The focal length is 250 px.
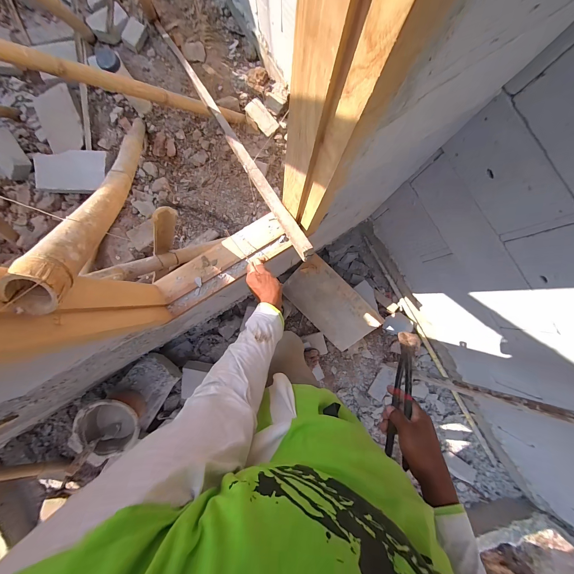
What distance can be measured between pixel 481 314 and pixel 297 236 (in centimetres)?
86.1

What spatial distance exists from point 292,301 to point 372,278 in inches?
19.86

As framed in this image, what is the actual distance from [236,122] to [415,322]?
1542mm

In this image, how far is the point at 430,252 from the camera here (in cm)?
105.4

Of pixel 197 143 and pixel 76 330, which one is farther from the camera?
pixel 197 143

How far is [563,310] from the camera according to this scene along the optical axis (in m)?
0.68

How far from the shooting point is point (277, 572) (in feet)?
0.45

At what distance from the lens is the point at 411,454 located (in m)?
0.40

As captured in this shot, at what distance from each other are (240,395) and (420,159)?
2.955ft

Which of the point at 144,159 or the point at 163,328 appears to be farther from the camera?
the point at 144,159

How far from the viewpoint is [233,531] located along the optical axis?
148 millimetres

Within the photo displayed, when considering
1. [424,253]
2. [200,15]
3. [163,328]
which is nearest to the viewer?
[163,328]

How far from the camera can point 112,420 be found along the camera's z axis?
3.981ft

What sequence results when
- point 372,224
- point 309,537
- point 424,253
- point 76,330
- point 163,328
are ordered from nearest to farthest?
1. point 309,537
2. point 76,330
3. point 163,328
4. point 424,253
5. point 372,224

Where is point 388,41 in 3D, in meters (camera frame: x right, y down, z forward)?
(0.065, -0.156, 0.161)

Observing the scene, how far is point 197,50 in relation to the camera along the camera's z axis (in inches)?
60.21

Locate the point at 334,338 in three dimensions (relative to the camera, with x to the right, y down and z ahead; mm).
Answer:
(273, 298, 1466)

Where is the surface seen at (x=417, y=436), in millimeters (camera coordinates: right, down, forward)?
(207, 237, 401)

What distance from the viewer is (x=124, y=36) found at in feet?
5.04

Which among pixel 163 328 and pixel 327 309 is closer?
pixel 163 328

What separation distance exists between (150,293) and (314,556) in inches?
23.38

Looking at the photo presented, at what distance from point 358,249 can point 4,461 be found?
92.78 inches

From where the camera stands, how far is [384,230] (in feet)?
4.17
